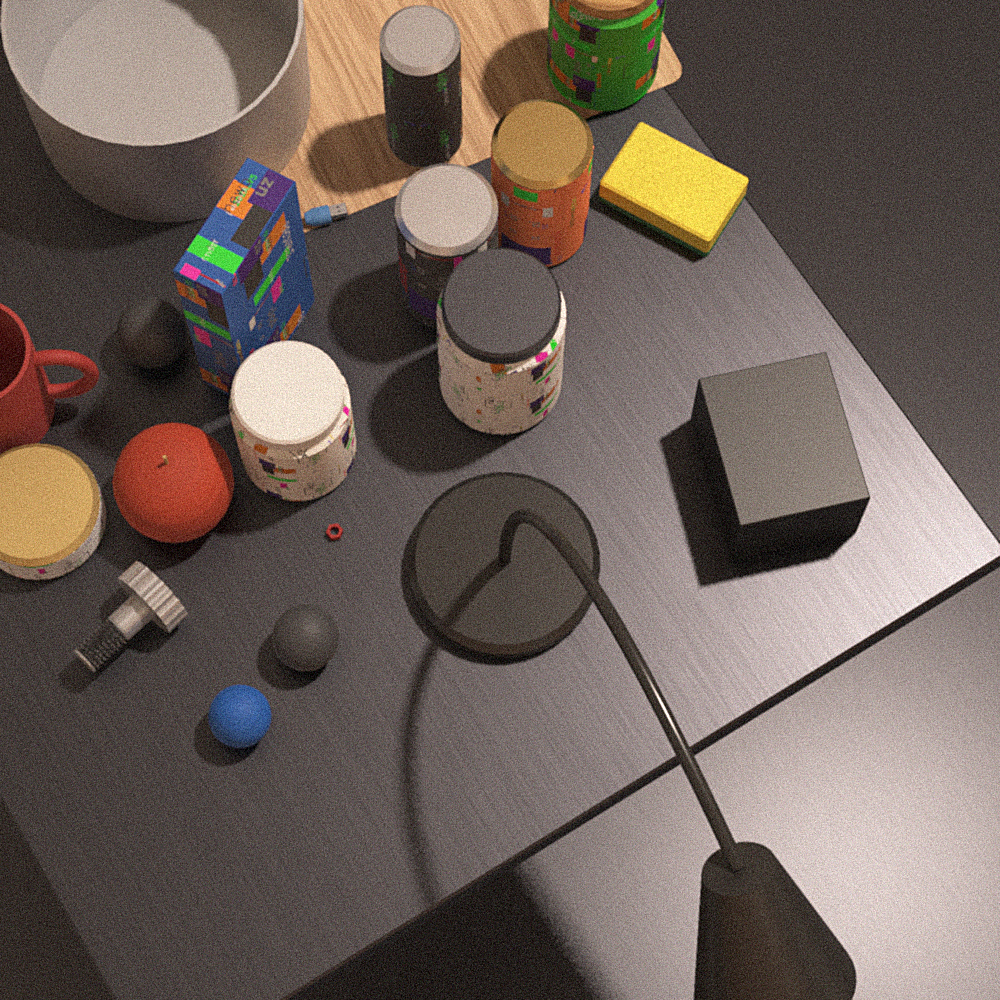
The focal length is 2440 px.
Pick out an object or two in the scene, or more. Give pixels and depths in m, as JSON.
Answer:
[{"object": "jar", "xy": [501, 340], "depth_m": 1.521}]

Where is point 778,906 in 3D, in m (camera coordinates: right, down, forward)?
(0.144, 0.211, 1.266)

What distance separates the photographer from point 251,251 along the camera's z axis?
4.896 ft

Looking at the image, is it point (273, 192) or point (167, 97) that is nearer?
point (273, 192)

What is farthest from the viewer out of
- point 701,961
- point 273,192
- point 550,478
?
point 550,478

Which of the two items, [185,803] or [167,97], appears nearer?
[185,803]

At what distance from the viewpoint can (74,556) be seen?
158.1 centimetres

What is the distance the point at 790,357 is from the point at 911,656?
901mm

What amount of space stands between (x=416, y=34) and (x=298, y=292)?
7.34 inches

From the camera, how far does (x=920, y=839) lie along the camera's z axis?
95.48 inches

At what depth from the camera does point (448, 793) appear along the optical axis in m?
1.55

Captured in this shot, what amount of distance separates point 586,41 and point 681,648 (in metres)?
0.41

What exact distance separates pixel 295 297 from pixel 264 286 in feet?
0.25

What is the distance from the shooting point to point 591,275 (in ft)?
5.50

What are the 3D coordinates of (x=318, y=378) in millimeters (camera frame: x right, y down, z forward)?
(-114, -77, 1540)

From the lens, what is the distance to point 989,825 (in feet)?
7.97

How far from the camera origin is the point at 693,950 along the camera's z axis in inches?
93.94

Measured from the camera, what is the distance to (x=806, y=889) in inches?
94.78
